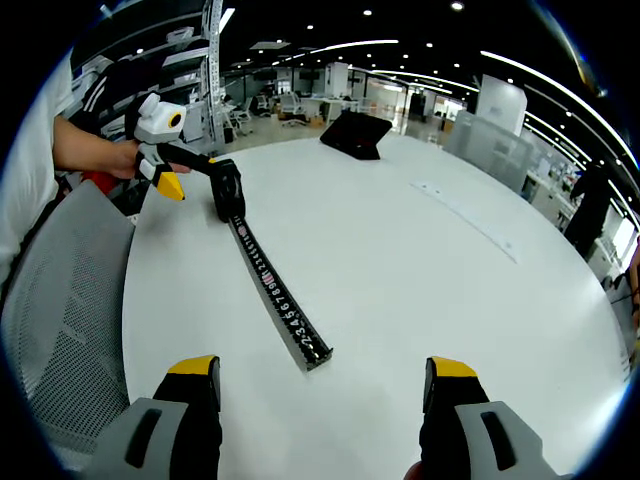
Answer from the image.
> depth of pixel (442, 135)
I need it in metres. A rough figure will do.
3.75
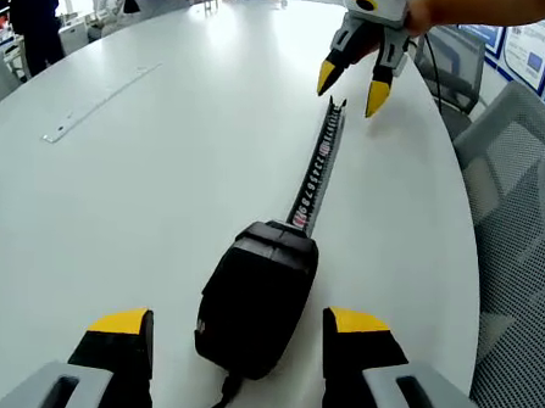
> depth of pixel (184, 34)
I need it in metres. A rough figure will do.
0.67
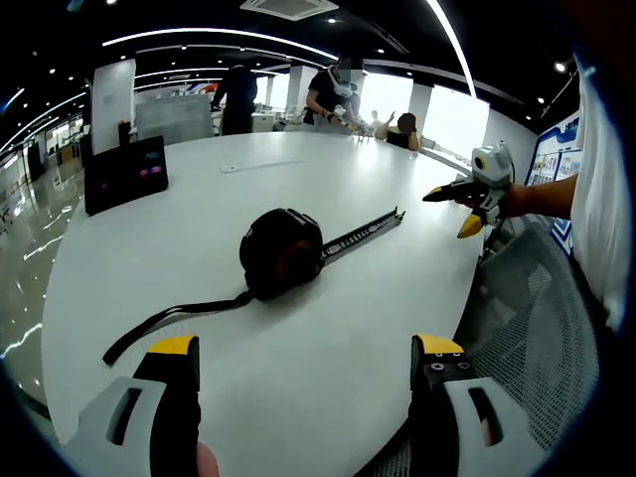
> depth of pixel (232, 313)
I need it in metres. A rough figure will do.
0.20
